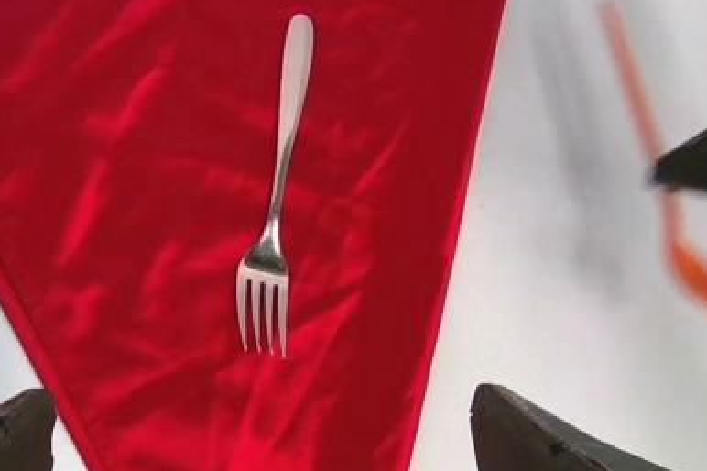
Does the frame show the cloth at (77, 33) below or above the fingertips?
above
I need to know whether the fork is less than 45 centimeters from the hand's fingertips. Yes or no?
yes
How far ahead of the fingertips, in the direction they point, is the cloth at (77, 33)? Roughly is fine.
approximately 25 centimeters
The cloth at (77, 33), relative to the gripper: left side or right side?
left
